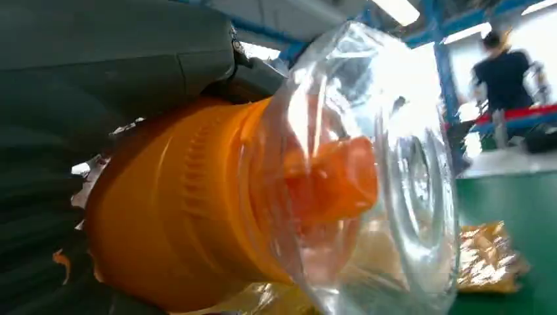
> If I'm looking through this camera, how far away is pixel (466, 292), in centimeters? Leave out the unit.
18.6
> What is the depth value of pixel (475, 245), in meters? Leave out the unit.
0.237
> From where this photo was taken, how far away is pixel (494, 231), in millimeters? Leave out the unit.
258
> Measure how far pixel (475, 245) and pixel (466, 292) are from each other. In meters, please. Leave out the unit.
0.068
